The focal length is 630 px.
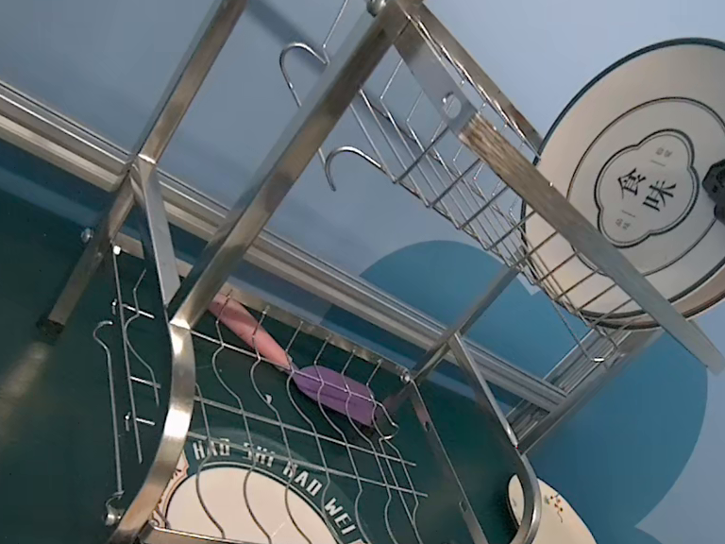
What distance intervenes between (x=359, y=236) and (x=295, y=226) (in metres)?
0.073

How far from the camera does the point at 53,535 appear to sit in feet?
1.291

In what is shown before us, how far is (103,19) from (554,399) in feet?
2.324

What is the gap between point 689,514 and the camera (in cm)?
78.9

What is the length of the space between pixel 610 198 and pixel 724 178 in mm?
102

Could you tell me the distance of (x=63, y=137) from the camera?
569mm

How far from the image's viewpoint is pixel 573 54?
2.323 ft

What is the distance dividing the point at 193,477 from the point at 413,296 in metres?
0.413

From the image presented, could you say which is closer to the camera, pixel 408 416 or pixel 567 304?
pixel 567 304

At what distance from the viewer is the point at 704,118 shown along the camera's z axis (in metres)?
0.460

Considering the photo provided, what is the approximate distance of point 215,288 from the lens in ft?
1.137

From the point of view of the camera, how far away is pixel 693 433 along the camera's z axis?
2.723 ft

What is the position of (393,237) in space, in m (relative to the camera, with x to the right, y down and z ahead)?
(0.040, -0.030, 0.770)

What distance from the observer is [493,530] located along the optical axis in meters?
0.698

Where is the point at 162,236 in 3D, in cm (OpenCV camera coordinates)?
(-10.9, -1.3, 41.1)

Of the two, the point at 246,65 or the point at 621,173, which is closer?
the point at 621,173

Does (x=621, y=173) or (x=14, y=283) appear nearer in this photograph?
(x=621, y=173)

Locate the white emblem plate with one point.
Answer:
[649,189]
